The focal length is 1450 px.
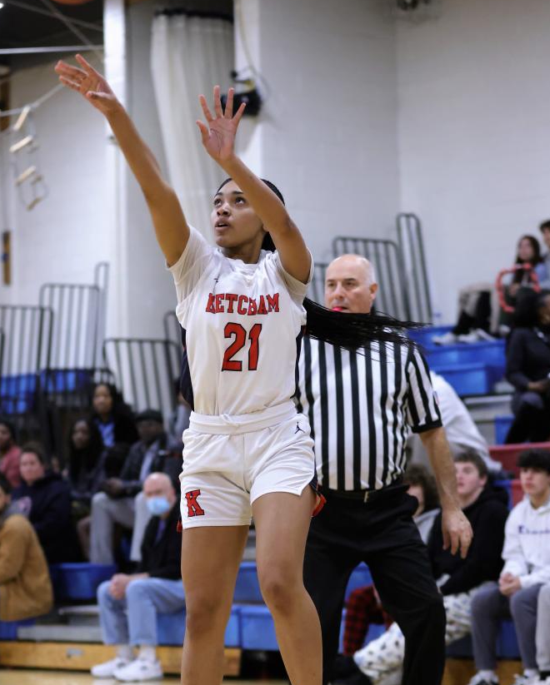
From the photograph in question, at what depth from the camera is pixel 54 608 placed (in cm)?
1059

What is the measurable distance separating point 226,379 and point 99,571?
6.87m

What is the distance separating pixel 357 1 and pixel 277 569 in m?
10.5

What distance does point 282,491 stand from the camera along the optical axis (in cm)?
381

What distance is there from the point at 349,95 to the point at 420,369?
841 cm

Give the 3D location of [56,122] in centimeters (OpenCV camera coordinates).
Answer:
(-242, -243, 1607)

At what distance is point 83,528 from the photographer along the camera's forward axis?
10899mm

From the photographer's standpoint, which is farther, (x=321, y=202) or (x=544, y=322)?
(x=321, y=202)

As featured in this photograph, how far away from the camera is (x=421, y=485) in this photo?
804 centimetres

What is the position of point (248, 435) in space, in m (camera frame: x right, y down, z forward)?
(-0.07, 0.25, 3.90)

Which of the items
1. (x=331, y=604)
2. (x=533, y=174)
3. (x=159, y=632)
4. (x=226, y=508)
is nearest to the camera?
(x=226, y=508)

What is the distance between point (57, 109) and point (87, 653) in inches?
308

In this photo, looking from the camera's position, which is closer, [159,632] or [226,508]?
[226,508]

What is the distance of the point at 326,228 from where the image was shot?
13.2 meters

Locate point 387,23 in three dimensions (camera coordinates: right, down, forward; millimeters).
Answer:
(1053, -3001, 13778)

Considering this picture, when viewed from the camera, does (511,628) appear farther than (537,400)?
No

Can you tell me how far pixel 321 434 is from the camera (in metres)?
5.27

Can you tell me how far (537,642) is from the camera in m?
7.11

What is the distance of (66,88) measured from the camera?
15650 mm

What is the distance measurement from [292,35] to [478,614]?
7017mm

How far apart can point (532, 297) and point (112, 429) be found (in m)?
3.64

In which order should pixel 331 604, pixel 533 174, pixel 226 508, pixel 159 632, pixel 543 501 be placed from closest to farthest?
pixel 226 508 < pixel 331 604 < pixel 543 501 < pixel 159 632 < pixel 533 174

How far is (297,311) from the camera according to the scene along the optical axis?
397cm
